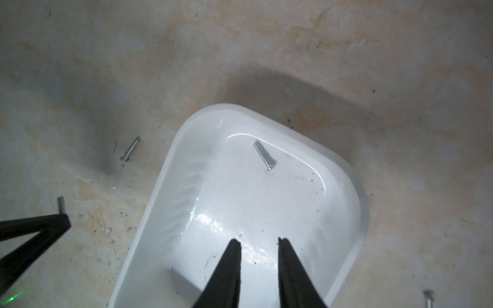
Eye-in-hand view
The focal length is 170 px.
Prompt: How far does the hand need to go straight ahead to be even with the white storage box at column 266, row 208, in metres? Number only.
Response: 0.086

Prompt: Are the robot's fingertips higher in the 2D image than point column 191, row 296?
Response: yes

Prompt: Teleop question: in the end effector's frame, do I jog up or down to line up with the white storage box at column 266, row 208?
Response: down

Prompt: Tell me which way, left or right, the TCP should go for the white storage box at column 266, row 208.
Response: right

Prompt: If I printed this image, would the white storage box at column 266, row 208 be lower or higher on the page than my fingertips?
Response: higher

